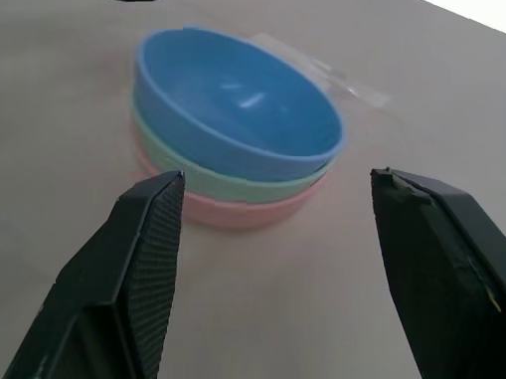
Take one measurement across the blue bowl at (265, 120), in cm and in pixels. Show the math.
True size ≈ 12.4 cm
Edges: (136, 69), (339, 150)
Apparent size = √((339 - 136)² + (150 - 69)²) = 219 px
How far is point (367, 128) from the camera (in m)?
0.373
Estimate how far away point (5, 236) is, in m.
0.227
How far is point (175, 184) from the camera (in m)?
0.091
